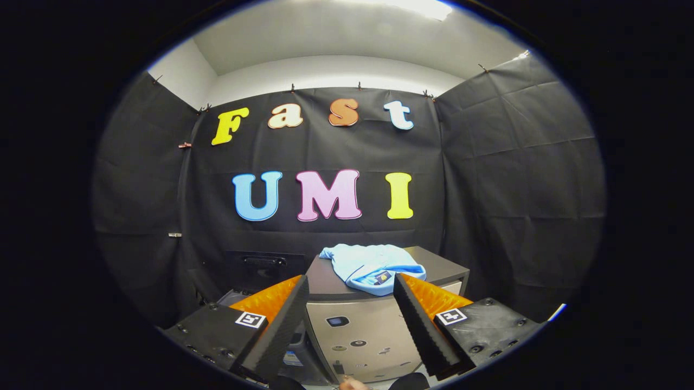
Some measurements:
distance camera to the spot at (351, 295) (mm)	306
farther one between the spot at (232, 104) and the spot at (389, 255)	spot at (232, 104)
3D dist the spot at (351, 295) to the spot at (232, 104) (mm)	1609
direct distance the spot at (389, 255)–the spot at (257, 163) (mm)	915
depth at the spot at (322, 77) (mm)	1092
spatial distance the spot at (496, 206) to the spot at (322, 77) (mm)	1570
